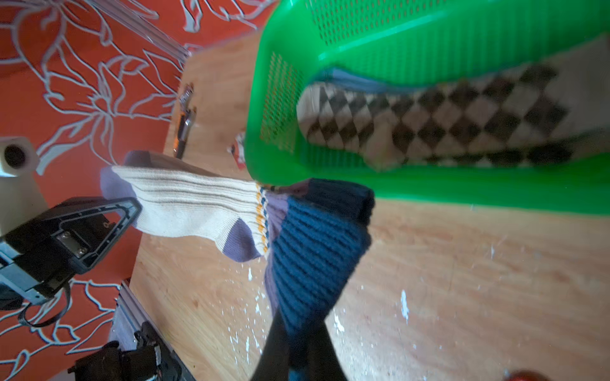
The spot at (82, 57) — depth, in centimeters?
~56.4 cm
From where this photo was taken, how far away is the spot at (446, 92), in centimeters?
~23.3 cm
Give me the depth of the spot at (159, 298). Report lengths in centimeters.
~55.0 cm
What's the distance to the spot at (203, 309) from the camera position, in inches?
~17.6 in
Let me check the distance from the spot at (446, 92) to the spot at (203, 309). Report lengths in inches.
~21.1 in
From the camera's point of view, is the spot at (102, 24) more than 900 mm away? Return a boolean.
false
